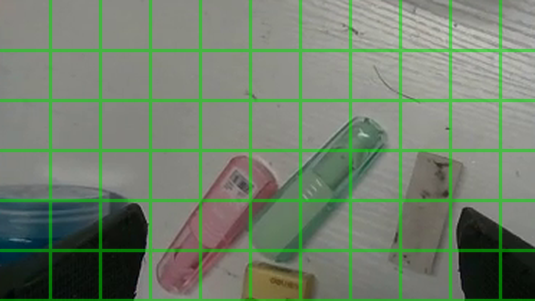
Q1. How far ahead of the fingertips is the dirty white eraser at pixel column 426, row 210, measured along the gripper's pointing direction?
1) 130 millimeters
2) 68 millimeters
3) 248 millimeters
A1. 2

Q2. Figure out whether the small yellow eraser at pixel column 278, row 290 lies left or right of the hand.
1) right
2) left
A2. 2

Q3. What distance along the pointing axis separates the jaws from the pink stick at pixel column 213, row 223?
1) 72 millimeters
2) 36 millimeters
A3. 1

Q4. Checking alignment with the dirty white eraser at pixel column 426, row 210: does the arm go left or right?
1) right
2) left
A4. 1

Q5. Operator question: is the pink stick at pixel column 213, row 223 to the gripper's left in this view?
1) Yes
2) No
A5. 1

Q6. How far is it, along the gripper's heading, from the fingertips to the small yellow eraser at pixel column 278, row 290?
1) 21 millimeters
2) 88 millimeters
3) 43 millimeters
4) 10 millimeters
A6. 3

